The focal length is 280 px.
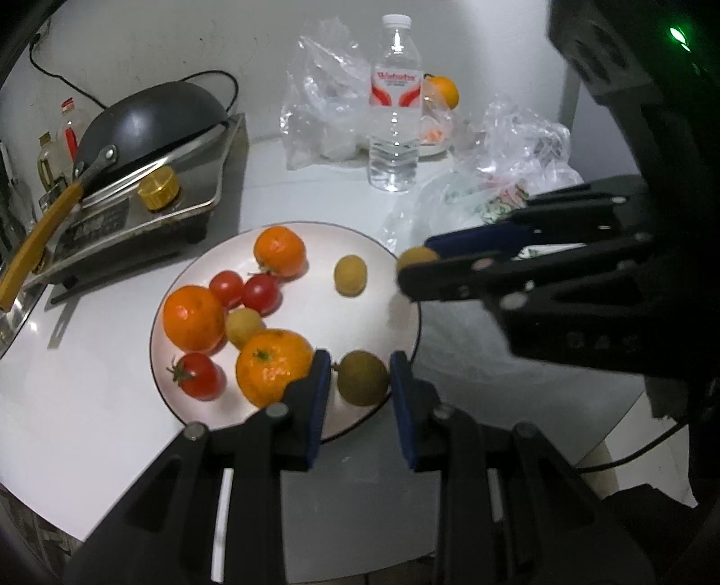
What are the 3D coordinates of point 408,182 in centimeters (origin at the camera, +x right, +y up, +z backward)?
(6.4, 13.9, -33.1)

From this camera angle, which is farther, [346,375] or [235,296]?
[235,296]

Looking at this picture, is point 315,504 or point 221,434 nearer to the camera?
point 221,434

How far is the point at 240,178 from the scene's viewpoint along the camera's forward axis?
0.379 metres

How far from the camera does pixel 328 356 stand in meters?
0.117

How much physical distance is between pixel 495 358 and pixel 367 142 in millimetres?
348

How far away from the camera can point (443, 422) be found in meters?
0.073

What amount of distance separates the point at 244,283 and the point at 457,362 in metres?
0.159

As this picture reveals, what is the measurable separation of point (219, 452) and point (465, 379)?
14.5cm

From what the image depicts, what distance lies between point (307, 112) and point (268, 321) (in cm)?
30.6

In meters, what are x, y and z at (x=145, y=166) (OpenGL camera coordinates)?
(-0.250, 0.146, -0.228)

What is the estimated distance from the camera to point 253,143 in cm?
52.7

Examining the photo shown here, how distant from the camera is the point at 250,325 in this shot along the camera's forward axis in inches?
6.18

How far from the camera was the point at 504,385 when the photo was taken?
0.154 metres

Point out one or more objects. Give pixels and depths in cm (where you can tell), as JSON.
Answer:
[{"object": "upturned black wok", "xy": [153, 122], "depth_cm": 24.0}, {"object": "gas stove", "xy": [149, 212], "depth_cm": 19.0}, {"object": "water bottle", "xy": [395, 104]}, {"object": "white plate", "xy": [347, 324], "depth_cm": 18.4}, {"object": "loose longan", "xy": [350, 275], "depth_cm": 18.9}]

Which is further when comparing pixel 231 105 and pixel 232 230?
pixel 231 105

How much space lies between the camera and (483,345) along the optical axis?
0.572ft

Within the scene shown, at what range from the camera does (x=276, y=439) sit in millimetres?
70
